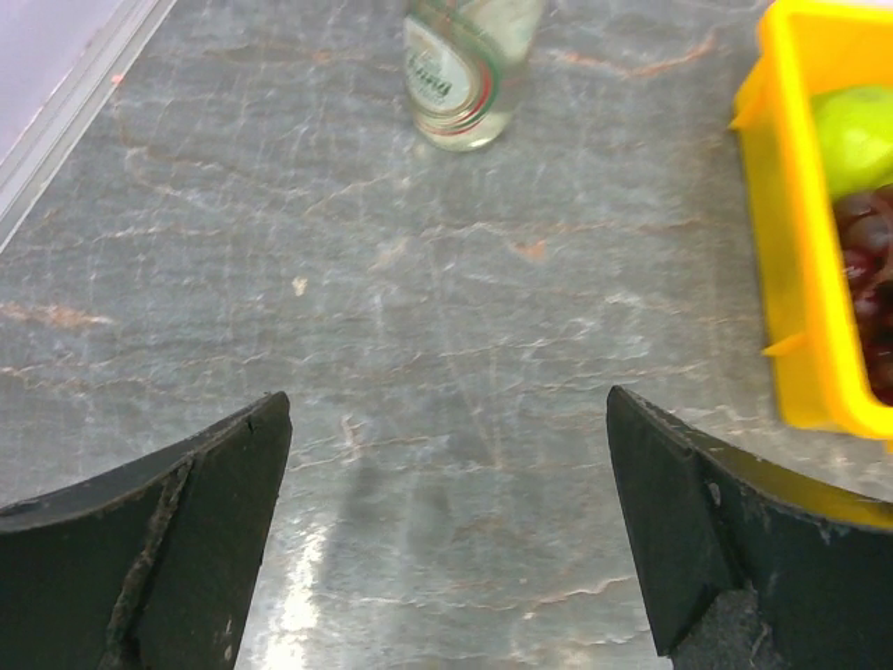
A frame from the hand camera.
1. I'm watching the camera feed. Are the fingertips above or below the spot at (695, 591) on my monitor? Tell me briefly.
In the camera image, the fingertips are above the spot at (695, 591).
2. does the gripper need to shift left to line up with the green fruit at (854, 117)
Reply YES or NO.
NO
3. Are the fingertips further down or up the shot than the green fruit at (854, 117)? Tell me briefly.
The fingertips are further down in the shot.
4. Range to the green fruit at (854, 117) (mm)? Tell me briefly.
Estimated at 272mm.
